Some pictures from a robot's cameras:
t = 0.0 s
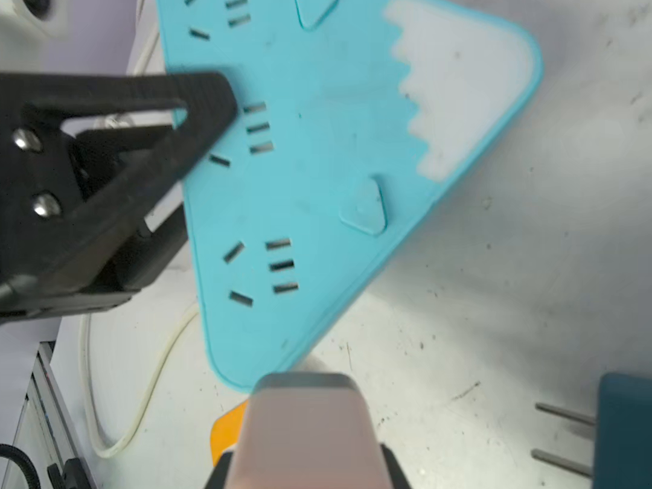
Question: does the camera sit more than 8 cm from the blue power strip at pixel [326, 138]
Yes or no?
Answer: Yes.

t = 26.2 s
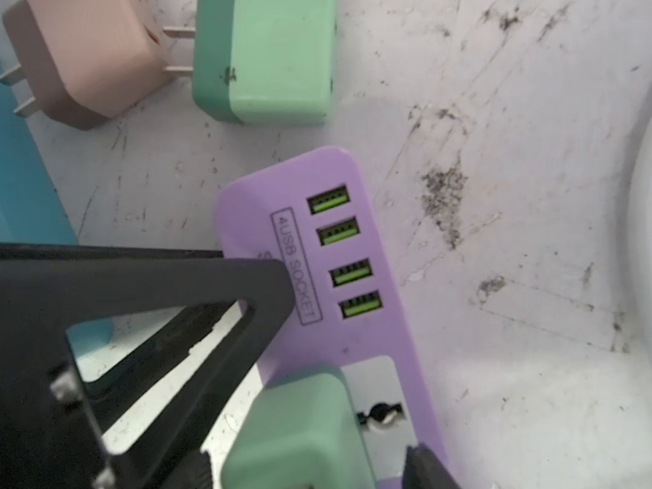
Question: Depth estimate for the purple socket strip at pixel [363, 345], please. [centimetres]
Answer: 12 cm.

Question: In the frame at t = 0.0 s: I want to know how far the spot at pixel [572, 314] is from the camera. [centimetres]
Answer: 14 cm.

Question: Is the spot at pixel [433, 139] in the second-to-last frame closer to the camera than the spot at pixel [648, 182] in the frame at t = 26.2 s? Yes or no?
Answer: Yes.

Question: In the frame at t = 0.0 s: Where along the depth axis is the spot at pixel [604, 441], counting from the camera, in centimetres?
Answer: 11 cm.

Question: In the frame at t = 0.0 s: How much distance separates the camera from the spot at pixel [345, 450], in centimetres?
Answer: 7 cm.

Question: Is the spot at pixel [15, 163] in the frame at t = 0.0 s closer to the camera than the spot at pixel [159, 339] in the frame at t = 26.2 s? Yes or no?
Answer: Yes.

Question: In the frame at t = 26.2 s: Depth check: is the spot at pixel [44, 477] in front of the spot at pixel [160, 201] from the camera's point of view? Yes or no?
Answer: Yes.

